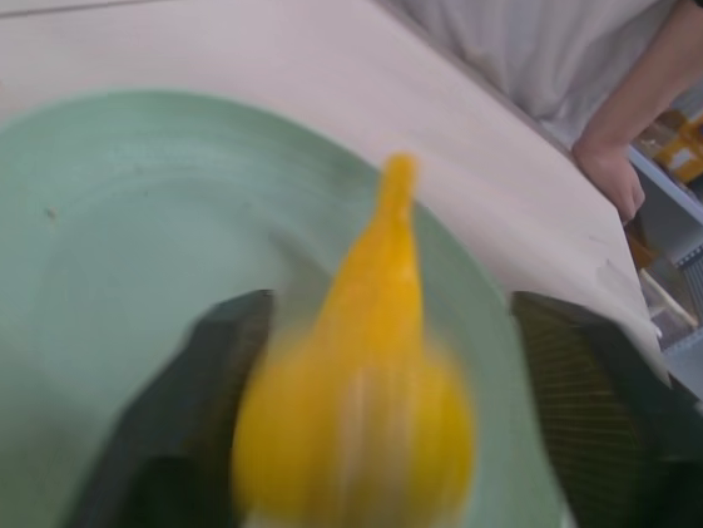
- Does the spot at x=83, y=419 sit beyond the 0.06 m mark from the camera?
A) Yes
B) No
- A)
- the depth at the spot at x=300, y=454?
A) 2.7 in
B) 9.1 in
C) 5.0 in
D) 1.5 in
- A)
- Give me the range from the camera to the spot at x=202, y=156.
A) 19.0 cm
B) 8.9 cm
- A)
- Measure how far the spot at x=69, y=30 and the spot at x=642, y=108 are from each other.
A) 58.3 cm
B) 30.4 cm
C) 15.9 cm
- A)
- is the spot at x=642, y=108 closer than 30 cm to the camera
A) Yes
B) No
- B)
